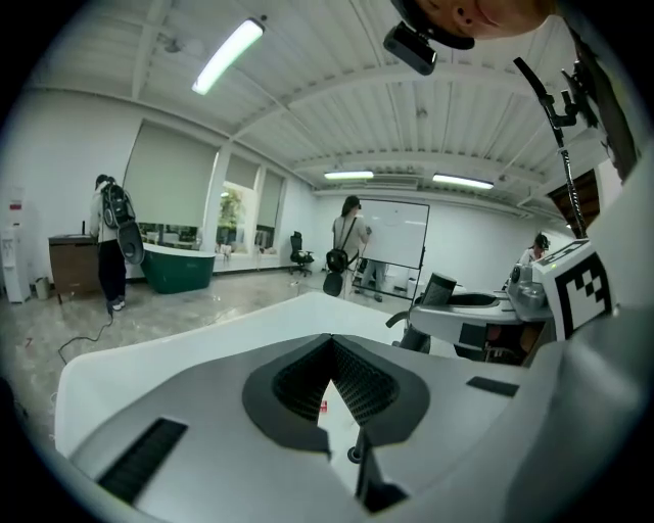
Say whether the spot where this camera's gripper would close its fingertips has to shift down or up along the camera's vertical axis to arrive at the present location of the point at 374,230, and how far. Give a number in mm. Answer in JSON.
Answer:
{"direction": "up", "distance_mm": 491}

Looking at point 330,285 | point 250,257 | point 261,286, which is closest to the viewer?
point 330,285

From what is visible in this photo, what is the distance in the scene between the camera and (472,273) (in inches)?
120.58

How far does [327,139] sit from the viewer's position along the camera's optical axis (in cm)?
242.8

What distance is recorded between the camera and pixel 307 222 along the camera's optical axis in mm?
4752

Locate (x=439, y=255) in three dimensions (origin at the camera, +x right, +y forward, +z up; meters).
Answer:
(2.778, 3.434, 0.114)

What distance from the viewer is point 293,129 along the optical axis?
218.5 cm

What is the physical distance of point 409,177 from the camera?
3.027 m

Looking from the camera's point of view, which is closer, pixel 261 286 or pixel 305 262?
pixel 261 286

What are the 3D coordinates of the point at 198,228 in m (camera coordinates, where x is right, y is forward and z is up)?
(-2.445, 2.346, 0.600)

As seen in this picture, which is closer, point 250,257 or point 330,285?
point 330,285

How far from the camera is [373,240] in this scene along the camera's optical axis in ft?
7.197

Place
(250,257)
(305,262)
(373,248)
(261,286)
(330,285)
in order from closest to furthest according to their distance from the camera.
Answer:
1. (330,285)
2. (373,248)
3. (261,286)
4. (250,257)
5. (305,262)

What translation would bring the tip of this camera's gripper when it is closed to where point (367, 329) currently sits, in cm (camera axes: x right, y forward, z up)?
(24.6, 87.4, -41.7)

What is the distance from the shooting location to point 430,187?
344.3 cm

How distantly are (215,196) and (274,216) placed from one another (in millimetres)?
1581

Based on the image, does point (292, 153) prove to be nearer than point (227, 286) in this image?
No

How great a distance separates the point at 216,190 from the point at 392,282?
4.195 metres

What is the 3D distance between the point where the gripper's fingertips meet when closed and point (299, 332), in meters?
1.014

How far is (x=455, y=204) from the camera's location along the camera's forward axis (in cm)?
317.0

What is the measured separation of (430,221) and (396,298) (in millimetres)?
2194

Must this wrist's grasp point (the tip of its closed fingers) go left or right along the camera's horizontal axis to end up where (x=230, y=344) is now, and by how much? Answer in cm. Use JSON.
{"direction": "left", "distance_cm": 44.8}

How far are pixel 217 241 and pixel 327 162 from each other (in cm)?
286.4

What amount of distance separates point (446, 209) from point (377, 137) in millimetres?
2568

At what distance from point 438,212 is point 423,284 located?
74.22 inches

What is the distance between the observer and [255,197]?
3151 millimetres

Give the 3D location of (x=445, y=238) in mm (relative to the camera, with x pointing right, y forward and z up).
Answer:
(2899, 3360, 553)
